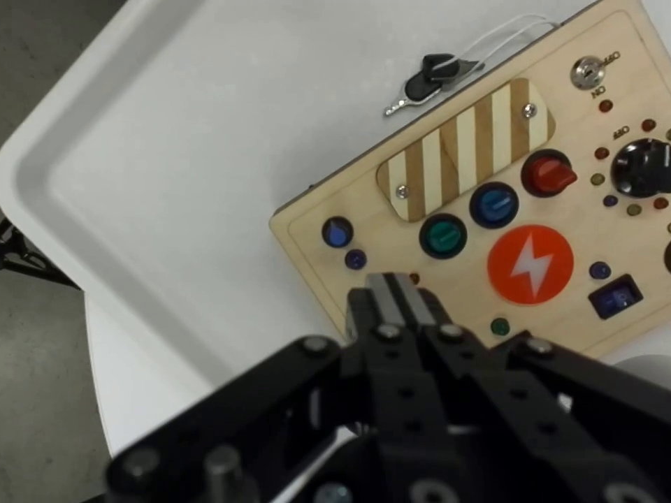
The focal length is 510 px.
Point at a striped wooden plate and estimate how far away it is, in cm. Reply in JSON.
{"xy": [488, 137], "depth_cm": 23.6}
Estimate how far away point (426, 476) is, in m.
0.075
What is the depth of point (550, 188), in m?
0.233
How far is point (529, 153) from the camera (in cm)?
24.1
